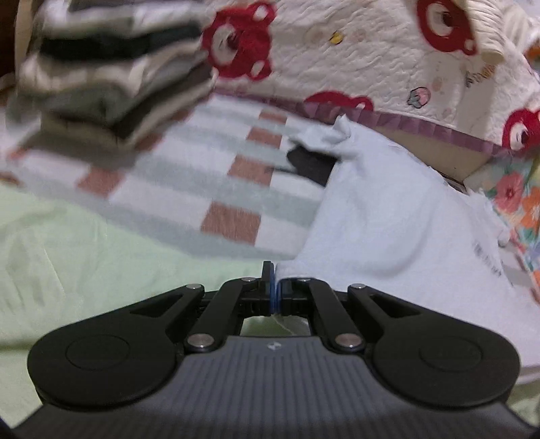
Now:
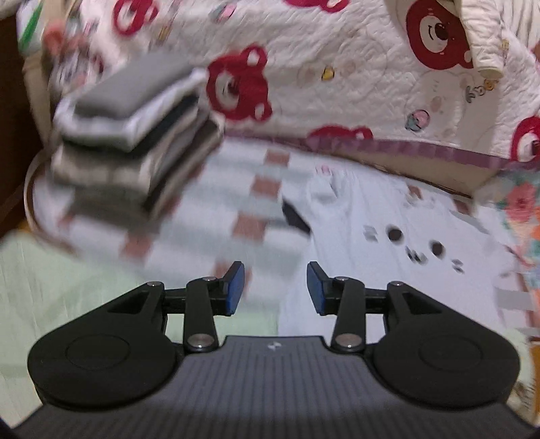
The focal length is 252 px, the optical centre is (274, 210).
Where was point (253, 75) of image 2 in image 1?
[257, 30]
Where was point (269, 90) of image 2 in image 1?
[272, 48]
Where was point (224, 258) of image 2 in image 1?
[223, 201]
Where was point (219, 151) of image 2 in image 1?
[208, 103]
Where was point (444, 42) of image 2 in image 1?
[449, 28]
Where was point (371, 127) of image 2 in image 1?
[373, 98]
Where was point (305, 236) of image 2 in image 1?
[319, 187]
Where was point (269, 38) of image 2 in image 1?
out of view
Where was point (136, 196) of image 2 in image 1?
[117, 102]
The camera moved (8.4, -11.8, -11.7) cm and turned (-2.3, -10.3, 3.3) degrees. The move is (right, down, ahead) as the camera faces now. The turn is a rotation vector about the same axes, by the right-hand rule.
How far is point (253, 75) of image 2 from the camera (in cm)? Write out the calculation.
In image 1: (257, 30)
Lens distortion: too large to triangulate
Depth ≈ 65.3 cm
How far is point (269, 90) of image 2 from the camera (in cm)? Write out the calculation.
In image 1: (272, 48)
Lens distortion: too large to triangulate
Depth ≈ 67.5 cm
